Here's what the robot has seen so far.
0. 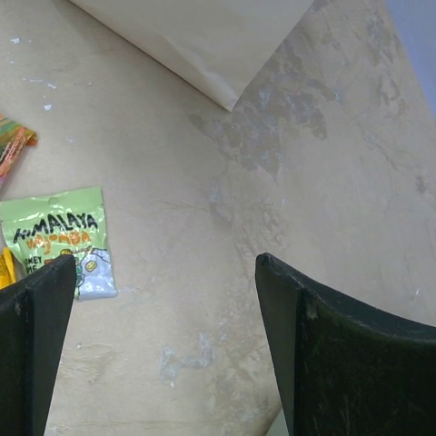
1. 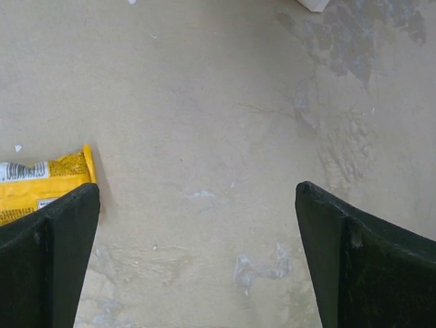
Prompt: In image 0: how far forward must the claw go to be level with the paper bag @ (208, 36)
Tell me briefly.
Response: Approximately 23.2 centimeters.

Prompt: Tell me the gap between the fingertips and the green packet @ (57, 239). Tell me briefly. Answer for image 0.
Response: Close to 19.0 centimeters.

